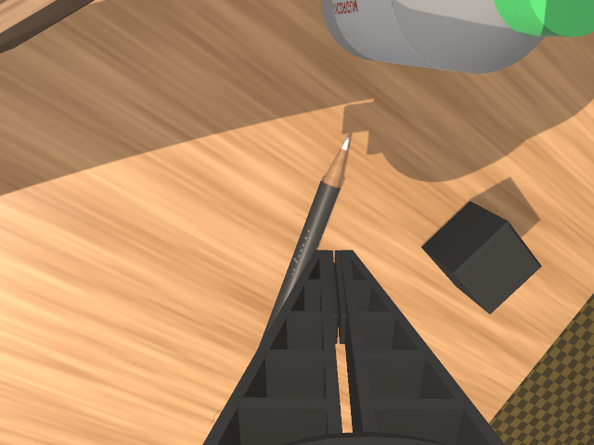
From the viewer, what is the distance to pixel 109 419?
0.840ft

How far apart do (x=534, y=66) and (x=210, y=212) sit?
0.556 ft

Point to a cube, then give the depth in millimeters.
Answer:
(482, 256), 239 millimeters

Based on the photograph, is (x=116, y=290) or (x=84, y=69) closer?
(x=84, y=69)

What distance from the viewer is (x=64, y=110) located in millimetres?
205

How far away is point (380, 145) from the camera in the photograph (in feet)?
0.80

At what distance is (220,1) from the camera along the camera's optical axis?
8.13 inches

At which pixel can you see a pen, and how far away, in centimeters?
[312, 230], 24.0 centimeters

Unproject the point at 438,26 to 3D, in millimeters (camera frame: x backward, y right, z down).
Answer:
(-144, 39, -54)

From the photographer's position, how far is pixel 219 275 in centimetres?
24.6

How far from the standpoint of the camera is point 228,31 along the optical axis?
0.692 ft

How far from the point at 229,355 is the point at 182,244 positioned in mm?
65

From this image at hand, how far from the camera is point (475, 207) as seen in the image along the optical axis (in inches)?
10.23

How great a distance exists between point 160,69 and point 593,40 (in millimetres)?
207

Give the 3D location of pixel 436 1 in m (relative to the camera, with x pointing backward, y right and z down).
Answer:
(-0.140, 0.037, -0.059)

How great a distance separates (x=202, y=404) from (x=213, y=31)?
0.589 feet

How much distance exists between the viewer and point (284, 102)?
0.23m

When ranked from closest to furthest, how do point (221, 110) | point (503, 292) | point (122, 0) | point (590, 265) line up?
point (122, 0)
point (221, 110)
point (503, 292)
point (590, 265)
